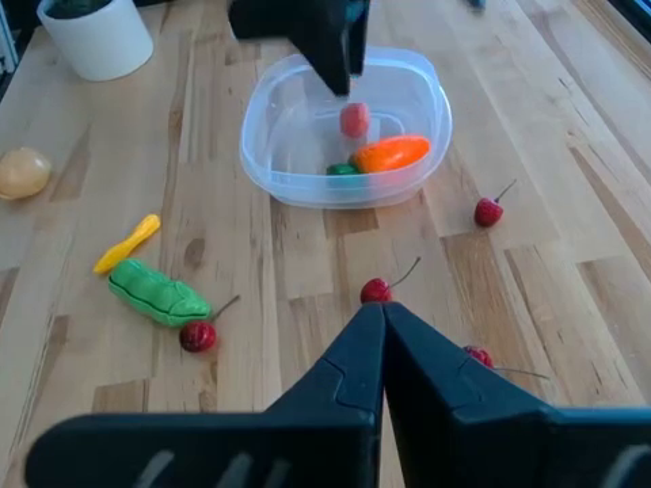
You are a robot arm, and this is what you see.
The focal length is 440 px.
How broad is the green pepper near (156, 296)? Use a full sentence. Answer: A gripper closing on the green pepper near (156, 296) needs an opening of about 3.1 cm.
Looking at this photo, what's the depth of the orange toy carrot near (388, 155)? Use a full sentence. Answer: Seen from the camera, the orange toy carrot near (388, 155) lies at a depth of 35.7 cm.
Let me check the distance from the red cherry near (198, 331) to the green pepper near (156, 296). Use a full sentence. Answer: A straight line from the red cherry near (198, 331) to the green pepper near (156, 296) would be 4.0 cm long.
